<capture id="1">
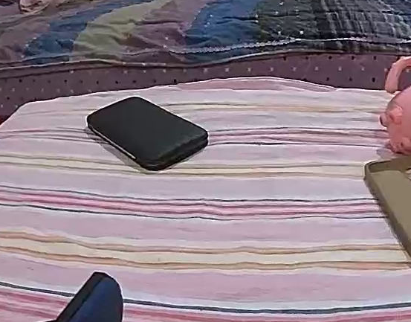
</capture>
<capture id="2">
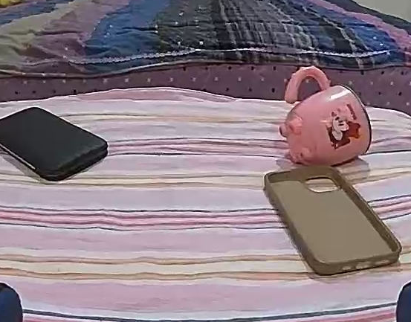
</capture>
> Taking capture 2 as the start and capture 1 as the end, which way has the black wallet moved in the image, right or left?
right
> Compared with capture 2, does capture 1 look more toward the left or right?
left
